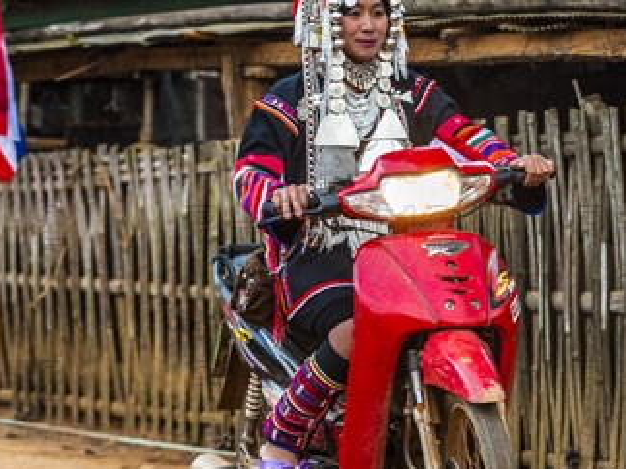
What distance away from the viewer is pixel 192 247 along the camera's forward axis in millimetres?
9790

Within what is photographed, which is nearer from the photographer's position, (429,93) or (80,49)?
(429,93)

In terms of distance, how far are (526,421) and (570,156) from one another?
4.06 feet

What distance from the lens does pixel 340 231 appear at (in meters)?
5.79

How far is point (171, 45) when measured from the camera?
1101cm

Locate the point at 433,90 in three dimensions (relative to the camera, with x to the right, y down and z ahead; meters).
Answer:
(0.41, -0.49, 6.08)

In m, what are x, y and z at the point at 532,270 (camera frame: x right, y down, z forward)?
(0.98, 0.16, 7.90)

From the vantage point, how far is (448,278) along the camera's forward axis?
5.23m

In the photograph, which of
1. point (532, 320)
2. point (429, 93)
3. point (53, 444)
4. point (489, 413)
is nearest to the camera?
point (489, 413)

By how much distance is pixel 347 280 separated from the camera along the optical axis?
18.7ft

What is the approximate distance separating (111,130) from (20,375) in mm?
4078

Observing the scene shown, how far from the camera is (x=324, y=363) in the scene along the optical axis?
5.51 m

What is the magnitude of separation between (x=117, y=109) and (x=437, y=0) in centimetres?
682

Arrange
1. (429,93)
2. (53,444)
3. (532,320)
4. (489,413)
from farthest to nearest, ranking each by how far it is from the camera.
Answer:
(53,444)
(532,320)
(429,93)
(489,413)

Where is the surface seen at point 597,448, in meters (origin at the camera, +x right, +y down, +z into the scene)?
(1.24, 0.93, 7.69)

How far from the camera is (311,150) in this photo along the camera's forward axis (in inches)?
232

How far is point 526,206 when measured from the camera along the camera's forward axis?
5.65 meters

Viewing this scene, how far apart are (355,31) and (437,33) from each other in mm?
3317

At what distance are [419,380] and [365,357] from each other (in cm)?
18

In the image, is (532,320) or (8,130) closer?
(532,320)

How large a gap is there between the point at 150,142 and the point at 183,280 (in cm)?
342

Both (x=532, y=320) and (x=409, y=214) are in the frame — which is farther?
(x=532, y=320)

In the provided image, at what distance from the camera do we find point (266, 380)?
627cm
